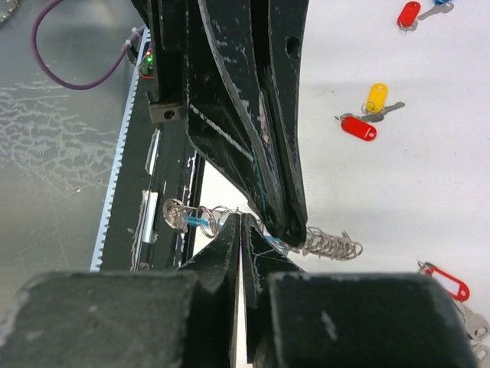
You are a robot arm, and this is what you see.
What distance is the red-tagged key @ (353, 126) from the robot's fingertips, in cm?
30.6
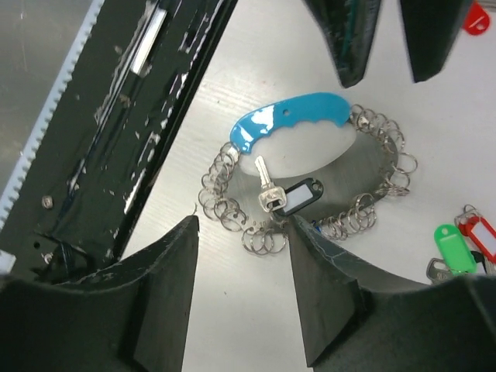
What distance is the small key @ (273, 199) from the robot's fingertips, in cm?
13.4
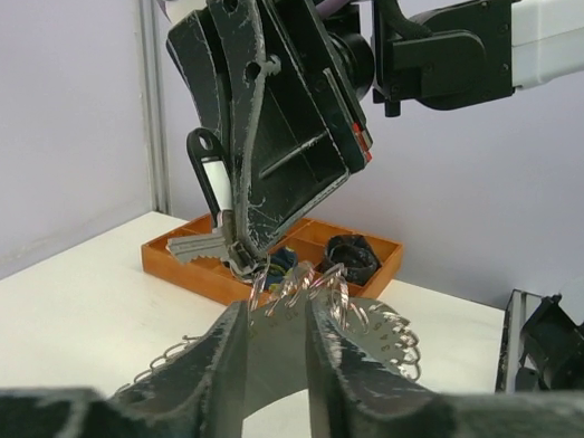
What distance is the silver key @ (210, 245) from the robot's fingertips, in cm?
3.1
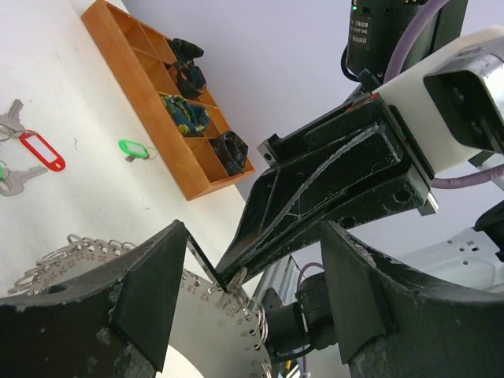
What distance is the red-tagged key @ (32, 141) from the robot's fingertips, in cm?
27.0
